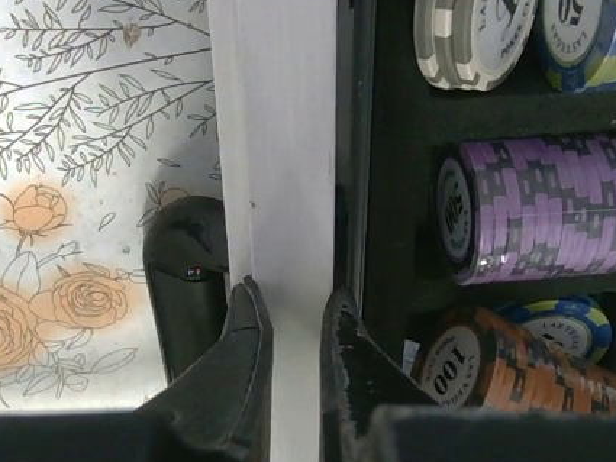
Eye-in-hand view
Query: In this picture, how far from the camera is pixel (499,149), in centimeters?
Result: 15.1 centimeters
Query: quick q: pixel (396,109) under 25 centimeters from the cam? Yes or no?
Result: yes
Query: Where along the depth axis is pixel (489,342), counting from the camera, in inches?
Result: 6.4 inches
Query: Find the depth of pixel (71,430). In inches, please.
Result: 1.3 inches
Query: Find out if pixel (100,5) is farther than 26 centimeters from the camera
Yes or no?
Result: no
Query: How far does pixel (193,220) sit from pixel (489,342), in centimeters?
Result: 9.0 centimeters
